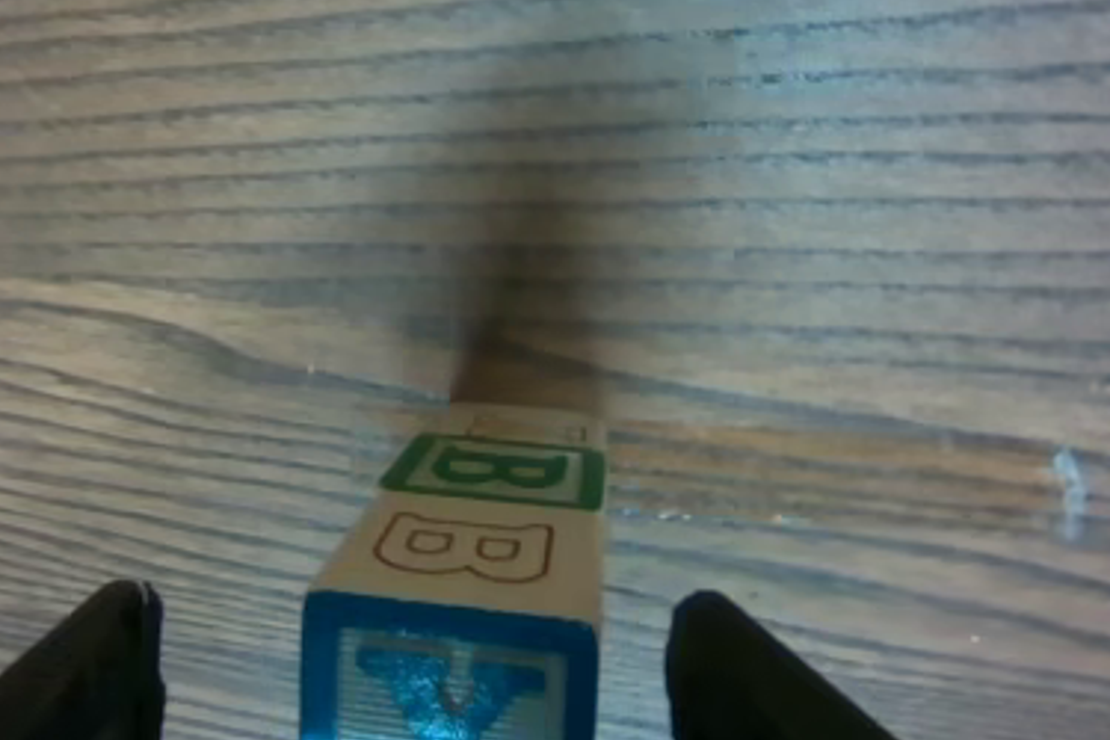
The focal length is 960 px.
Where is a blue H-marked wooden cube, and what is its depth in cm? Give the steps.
Location: (454, 605)
Endpoints: (307, 610), (599, 622)
Size in pixels = √((599 - 307)² + (622 - 610)²) = 292 px
Actual size ≈ 2.8 cm
Distance from the camera = focal length × actual size / size in pixels = 960 × 2.8 / 292 = 9.2 cm
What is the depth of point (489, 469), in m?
0.134
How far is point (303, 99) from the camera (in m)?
0.182
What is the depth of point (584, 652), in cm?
8.9
